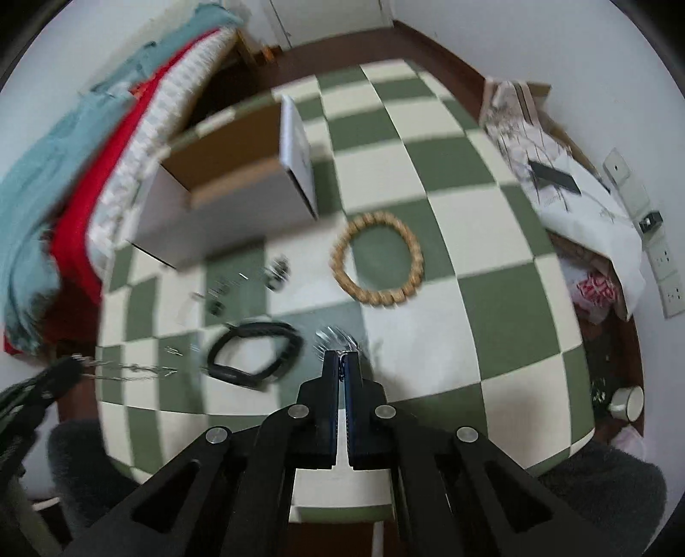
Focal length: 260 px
Question: What's the z-distance of the surface at column 346, row 496 from the camera?
Answer: Close to 15.4 cm.

Question: Work out how far the surface at column 517, row 415 is from the surface at column 401, row 101.
Answer: Around 36.6 cm, point to point.

Question: How far away does the surface at column 251, row 91 sit from the point where this was shot?
Answer: Roughly 126.1 cm.

Question: Please determine whether the surface at column 421, row 271 is closer to the camera than the surface at column 401, row 101.
Answer: yes

Question: What is the distance between the camera and the surface at column 517, row 415?
Answer: Somewhere near 14.6 cm.

Question: Quick sanity check: the surface at column 394, row 336 more than 10 cm out from the camera?
Answer: yes

Question: From where this photo was taken, how far away is the surface at column 501, row 397?
Answer: Approximately 15.5 cm.

